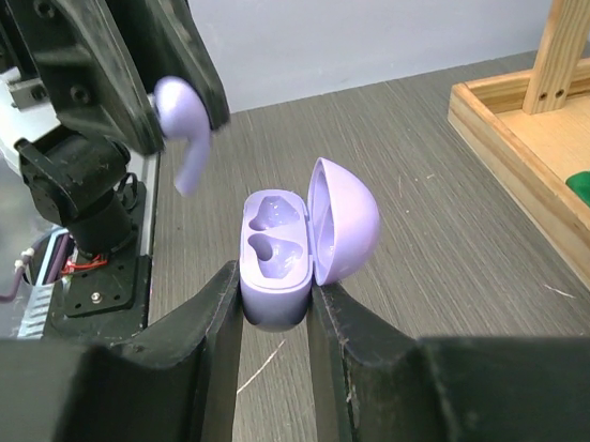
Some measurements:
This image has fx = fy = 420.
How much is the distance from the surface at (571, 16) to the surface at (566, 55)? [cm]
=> Just about 4.7 cm.
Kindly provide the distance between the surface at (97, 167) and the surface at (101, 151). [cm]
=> I'd say 1.6 cm.
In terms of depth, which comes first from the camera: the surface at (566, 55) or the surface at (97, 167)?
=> Pretty sure it's the surface at (97, 167).
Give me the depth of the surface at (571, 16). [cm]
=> Depth: 47.1 cm.
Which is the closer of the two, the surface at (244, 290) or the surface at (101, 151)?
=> The surface at (244, 290) is closest.
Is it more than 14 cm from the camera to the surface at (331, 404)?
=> no
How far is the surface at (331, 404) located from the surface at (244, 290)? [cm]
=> Approximately 5.1 cm.
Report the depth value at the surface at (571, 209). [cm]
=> The camera is 37.3 cm from the surface at (571, 209).
